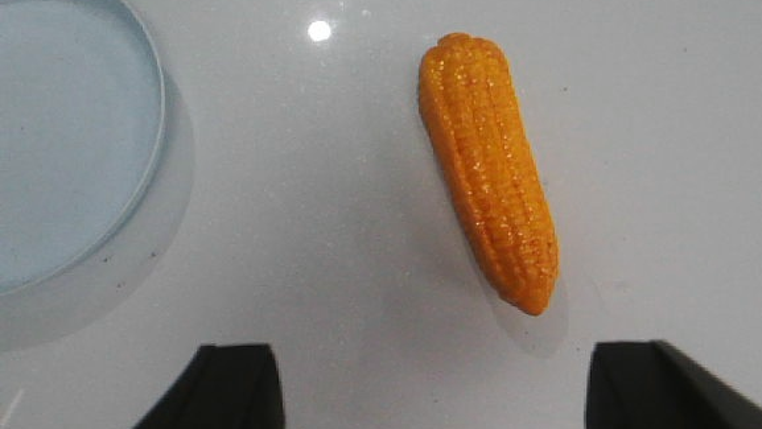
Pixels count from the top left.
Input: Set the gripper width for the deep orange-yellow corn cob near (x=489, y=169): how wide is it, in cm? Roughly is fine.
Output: 4 centimetres
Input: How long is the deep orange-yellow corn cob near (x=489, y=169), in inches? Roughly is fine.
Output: 5 inches
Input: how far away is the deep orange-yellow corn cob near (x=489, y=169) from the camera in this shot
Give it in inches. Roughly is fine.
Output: 11 inches
